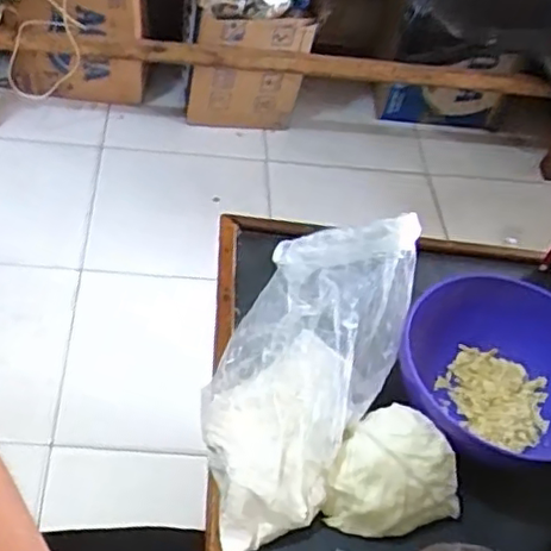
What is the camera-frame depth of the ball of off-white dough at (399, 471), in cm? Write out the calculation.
Edges: (321, 506), (460, 506)
True size parallel to the image plane ≈ 9.4 cm
Size in the image = 460 - 321 = 139 px
Focal length ≈ 720 px
Distance from the camera = focal length × true size / size in the image = 720 × 9.4 / 139 = 48.7 cm
